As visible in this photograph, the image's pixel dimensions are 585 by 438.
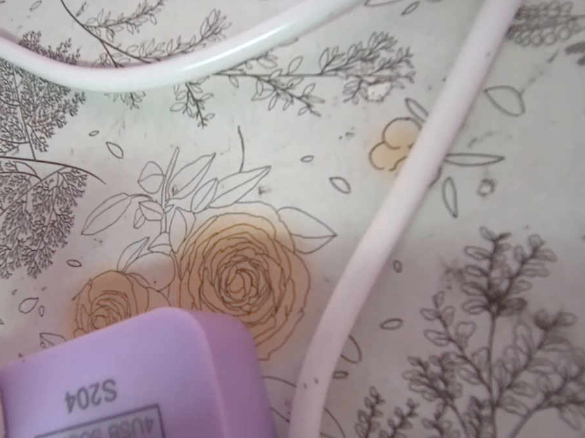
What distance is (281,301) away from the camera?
114mm

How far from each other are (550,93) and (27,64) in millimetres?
160

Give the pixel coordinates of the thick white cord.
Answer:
[349,280]

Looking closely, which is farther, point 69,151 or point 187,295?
point 69,151

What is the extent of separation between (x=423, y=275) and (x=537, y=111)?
0.04 meters

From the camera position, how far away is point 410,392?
0.10m

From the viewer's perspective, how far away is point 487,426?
100 mm

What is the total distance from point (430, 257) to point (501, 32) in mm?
52

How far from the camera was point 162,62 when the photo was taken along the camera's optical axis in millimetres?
138

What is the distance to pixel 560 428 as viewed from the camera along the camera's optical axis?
3.84 inches

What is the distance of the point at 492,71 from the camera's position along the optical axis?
0.12 metres

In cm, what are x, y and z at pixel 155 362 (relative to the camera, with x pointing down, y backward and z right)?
(2.8, -8.5, -2.8)

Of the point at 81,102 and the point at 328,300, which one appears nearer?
the point at 328,300

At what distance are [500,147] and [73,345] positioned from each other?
10.3 cm

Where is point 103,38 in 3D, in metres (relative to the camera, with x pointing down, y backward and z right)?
(-0.059, -0.147, -0.066)

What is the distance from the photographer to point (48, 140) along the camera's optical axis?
14.3cm

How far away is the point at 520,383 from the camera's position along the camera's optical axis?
0.10m

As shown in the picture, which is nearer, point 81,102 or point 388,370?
point 388,370
